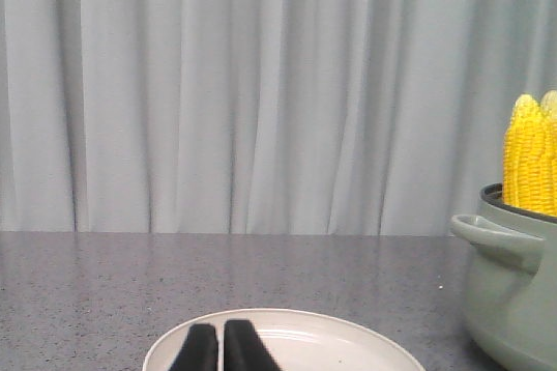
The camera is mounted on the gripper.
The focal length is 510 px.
distance left right from fingers to the pale green electric pot at (511, 306)?
A) left by 0.212 m
B) right by 0.212 m
Answer:
B
my fingertips and the corn at (532, 140): how far apart?
A) 0.413 m
B) 0.226 m
C) 0.124 m
Answer:
A
